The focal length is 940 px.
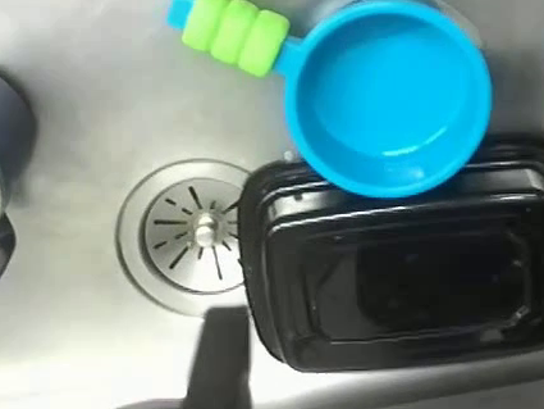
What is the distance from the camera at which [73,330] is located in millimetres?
651

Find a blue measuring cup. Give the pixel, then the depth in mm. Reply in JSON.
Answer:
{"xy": [392, 98], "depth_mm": 565}

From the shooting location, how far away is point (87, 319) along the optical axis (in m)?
0.649

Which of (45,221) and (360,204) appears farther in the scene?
(45,221)

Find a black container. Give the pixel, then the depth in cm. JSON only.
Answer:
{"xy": [414, 275], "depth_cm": 57.6}

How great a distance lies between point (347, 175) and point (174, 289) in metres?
0.159

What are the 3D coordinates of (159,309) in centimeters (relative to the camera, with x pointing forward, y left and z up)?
(64.5, 7.6, -7.2)

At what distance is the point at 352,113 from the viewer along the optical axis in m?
0.570

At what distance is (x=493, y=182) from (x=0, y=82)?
295 mm

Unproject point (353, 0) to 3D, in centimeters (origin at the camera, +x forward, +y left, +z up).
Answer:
(54.4, -4.8, 11.7)

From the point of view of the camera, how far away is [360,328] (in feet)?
1.957

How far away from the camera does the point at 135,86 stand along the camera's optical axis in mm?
581

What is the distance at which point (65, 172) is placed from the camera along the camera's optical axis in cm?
60.6

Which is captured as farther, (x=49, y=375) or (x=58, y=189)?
(x=49, y=375)

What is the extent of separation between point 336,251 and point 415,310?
0.066 m

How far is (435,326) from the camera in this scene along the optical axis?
59.2 centimetres

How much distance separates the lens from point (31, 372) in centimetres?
66.5

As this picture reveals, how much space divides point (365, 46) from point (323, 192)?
91mm
